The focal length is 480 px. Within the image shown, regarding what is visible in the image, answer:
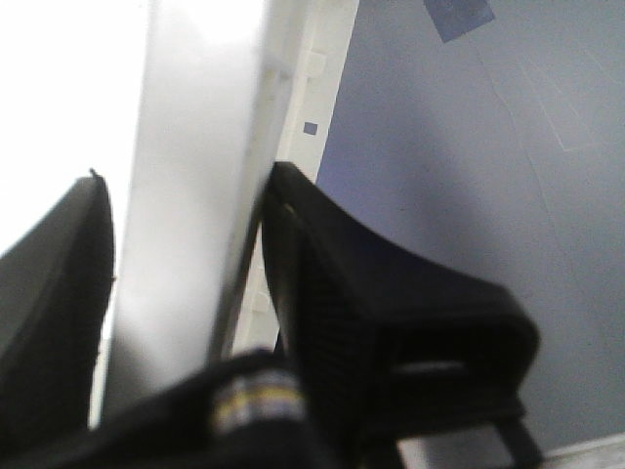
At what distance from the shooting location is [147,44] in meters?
0.08

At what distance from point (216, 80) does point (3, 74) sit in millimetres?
266

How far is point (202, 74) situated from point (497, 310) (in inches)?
2.29

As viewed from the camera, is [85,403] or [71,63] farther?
[71,63]

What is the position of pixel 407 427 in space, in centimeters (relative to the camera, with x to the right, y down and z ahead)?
(1.2, 2.6, 6.1)

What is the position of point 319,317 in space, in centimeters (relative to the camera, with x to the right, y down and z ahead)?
(0.1, 1.6, 8.0)

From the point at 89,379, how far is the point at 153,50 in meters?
0.06

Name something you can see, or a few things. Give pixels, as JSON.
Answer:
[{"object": "grey floor", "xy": [469, 195]}]

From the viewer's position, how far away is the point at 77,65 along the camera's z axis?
295mm

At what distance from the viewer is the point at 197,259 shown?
0.09 m

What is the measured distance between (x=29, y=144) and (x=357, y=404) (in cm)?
30.5

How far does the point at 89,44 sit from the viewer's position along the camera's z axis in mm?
293

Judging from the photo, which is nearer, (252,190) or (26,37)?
(252,190)

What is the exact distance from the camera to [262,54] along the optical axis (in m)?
0.08

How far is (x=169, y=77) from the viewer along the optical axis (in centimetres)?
8.2

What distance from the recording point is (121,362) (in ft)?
0.31

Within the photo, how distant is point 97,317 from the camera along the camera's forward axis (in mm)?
100
